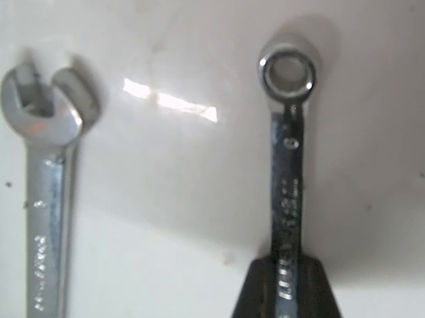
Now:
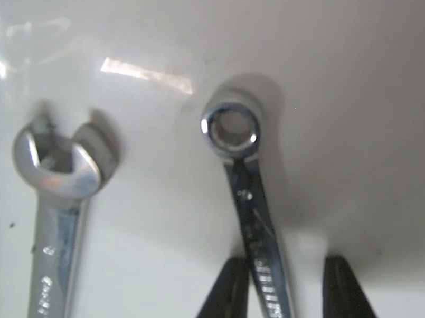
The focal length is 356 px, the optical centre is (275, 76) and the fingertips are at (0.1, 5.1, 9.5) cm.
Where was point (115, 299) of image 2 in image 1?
[110, 265]
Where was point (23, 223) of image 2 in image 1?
[15, 180]
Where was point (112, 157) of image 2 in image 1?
[92, 103]
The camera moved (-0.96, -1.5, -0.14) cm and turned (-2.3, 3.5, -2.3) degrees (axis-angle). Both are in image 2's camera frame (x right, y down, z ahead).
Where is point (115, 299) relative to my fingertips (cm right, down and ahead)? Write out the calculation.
Match in image 1: (110, 265)
Lens distortion: small
With the camera's turn undone = (110, 265) rotated by (2.3, -3.5, 2.3) degrees = (79, 245)
Shift in y = 245 - 299 = -54 px
Pixels from centre = 245 - 76 = 169 px
Depth = (focal length * move down - pixels from centre * move ahead) / shift = (356 * (-1.5) - 169 * (-0.14)) / (-54) = (-534 - (-23.66)) / (-54) = -510.34 / (-54) = 9.5 cm
Right of the camera ≈ -4.3 cm
Down from the camera ≈ 5.5 cm
From the fingertips = (right, down, depth) - fingertips = (-4.3, 5.5, 9.5) - (0.1, 5.1, 9.5) = (-4.4, 0.4, 0.0) cm
Between the fingers? maybe
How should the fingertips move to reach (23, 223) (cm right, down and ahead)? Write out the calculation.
Match in image 1: (15, 180)
Lens distortion: small
With the camera's turn undone = (15, 180) rotated by (2.3, -3.5, 2.3) degrees = (-21, 158)
Shift in y = 158 - 223 = -65 px
Pixels from centre = 158 - 76 = 82 px
Depth = (focal length * move down - pixels from centre * move ahead) / shift = (356 * (-1.5) - 82 * (-0.14)) / (-65) = (-534 - (-11.48)) / (-65) = -522.52 / (-65) = 8.0 cm
Right of the camera ≈ -5.7 cm
Down from the camera ≈ 3.1 cm
From the fingertips = (right, down, depth) - fingertips = (-5.7, 3.1, 8.0) - (0.1, 5.1, 9.5) = (-5.8, -2.0, -1.5) cm
Between the fingers? no
